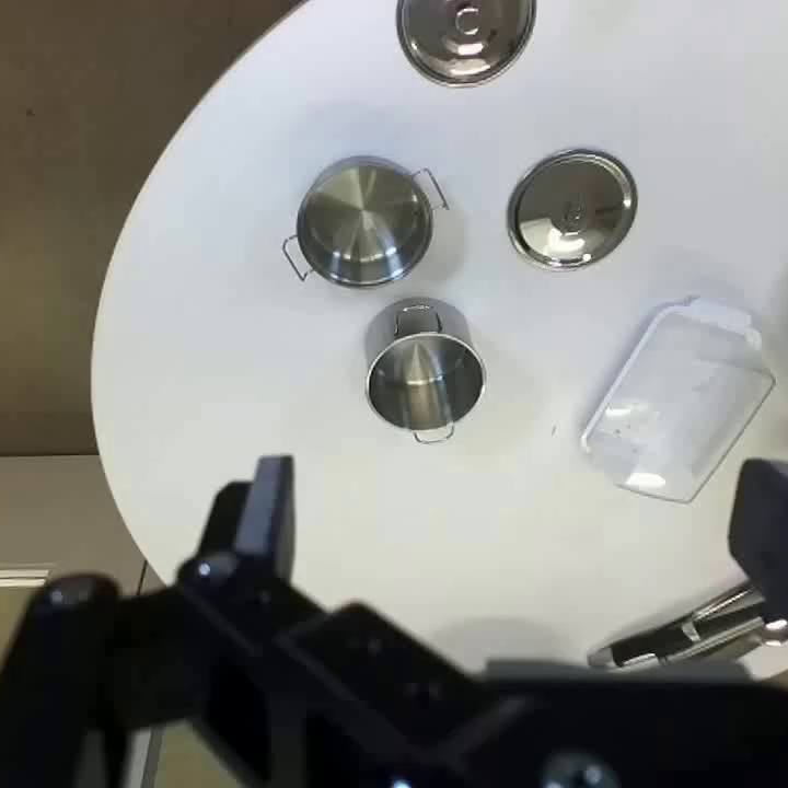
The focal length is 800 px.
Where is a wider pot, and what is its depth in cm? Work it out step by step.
Pixel: (364, 221)
Endpoints: (336, 284), (394, 164)
Size in pixels = sqrt((394 - 336)**2 + (284 - 164)**2) = 133 px
Physical size ~ 10.1 cm
Depth = focal length * physical size / size in pixels = 800 * 10.1 / 133 = 60.8 cm
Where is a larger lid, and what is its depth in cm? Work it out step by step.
Pixel: (466, 41)
Endpoints: (400, 42), (525, 42)
Size in pixels = 525 - 400 = 125 px
Physical size ~ 8.7 cm
Depth = focal length * physical size / size in pixels = 800 * 8.7 / 125 = 55.7 cm
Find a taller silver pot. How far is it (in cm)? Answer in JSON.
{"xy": [424, 379], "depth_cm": 67.2}
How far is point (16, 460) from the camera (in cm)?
176.6
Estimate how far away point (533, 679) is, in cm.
9.7
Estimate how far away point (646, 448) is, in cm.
75.0
